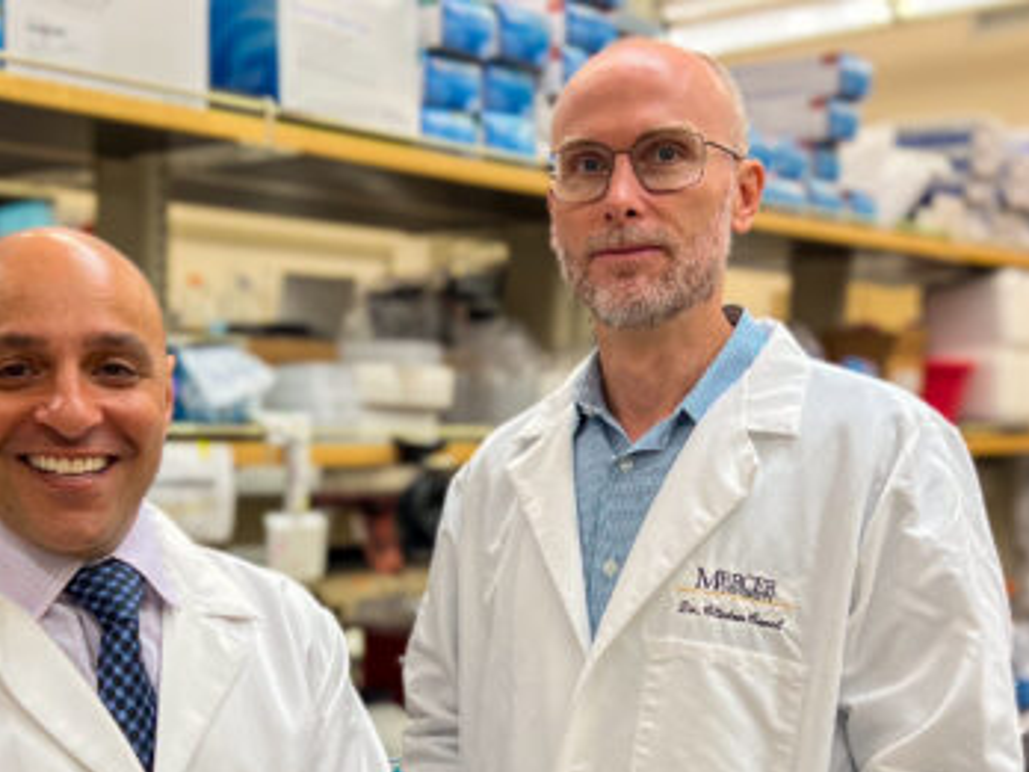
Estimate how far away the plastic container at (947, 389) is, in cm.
359.4
